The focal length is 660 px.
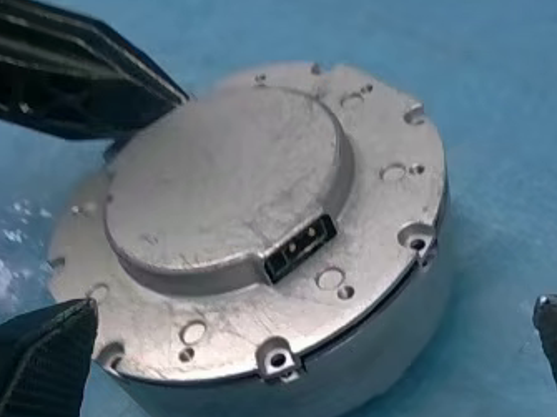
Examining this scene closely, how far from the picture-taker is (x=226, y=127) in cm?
15.3

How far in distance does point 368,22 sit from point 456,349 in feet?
0.460

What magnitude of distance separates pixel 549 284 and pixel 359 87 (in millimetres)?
66

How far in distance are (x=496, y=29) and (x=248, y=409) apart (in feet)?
0.531

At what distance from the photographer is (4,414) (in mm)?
66

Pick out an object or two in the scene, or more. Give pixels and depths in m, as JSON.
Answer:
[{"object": "motor housing", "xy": [295, 382], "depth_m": 0.123}]

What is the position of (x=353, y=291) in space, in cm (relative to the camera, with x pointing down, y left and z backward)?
(1.6, -1.4, -12.5)

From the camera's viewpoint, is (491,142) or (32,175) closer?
(491,142)

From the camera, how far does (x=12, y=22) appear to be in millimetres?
153

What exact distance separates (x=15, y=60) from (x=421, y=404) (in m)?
0.122

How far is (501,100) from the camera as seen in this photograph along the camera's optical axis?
20.6 centimetres

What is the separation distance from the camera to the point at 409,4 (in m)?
0.251

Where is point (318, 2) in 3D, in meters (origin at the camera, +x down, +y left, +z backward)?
(-0.082, -0.016, -0.268)

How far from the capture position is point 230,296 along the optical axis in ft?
0.428

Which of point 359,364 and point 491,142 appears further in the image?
point 491,142

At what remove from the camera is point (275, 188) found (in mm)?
136

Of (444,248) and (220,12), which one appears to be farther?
(220,12)

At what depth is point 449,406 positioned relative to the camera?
0.483ft
